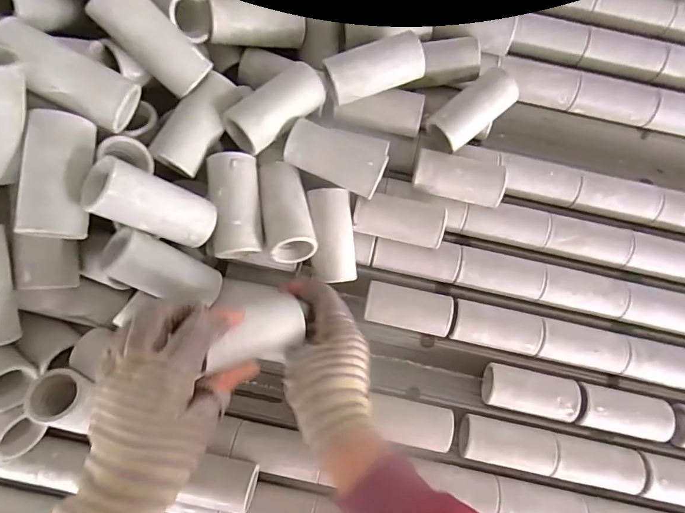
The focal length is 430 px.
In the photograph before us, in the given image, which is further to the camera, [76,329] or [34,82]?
[76,329]

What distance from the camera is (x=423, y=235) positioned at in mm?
391

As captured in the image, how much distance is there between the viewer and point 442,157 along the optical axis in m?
0.39

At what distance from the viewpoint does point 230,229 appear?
0.35m

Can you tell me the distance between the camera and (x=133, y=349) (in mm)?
280

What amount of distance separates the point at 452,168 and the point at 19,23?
0.33 m

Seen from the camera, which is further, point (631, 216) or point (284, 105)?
point (631, 216)

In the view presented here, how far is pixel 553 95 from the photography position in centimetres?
42.9

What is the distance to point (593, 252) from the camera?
41.1 centimetres

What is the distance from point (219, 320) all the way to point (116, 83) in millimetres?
178

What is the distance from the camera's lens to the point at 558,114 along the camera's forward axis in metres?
0.46

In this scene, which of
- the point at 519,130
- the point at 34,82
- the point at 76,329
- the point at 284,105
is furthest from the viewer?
the point at 519,130

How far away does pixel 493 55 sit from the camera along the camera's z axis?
1.390 ft

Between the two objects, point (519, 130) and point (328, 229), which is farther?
point (519, 130)

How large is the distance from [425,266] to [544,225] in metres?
0.12

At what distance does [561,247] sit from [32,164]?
44.1 centimetres

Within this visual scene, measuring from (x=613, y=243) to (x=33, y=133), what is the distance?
48.6 centimetres

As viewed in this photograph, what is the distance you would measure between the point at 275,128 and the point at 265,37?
0.315 feet

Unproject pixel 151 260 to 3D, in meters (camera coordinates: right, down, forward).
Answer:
(-0.142, 0.003, 0.336)

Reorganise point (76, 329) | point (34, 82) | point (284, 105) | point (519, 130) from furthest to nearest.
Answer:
point (519, 130) > point (76, 329) > point (284, 105) > point (34, 82)

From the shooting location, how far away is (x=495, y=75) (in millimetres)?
389

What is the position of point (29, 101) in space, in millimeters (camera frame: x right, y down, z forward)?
(-210, -105, 306)

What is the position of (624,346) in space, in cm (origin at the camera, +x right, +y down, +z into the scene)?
(26.6, 8.5, 39.4)
